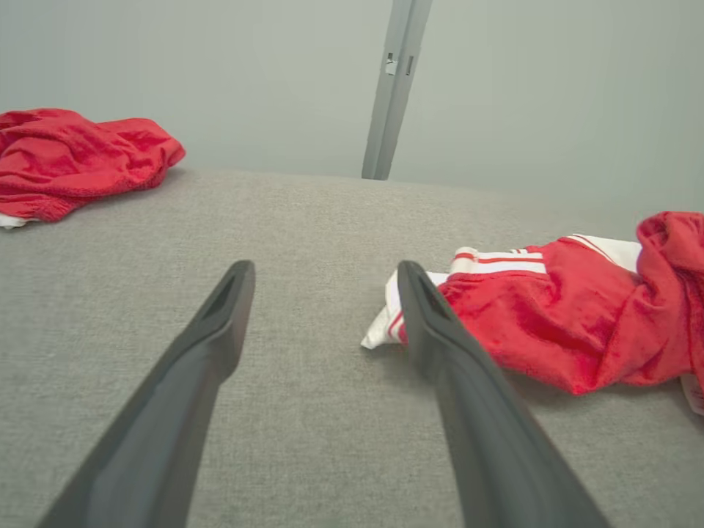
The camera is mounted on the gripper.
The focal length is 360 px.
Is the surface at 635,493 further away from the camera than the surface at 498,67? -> No.
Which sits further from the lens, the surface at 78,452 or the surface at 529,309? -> The surface at 529,309.
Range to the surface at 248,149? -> 72.6 centimetres.
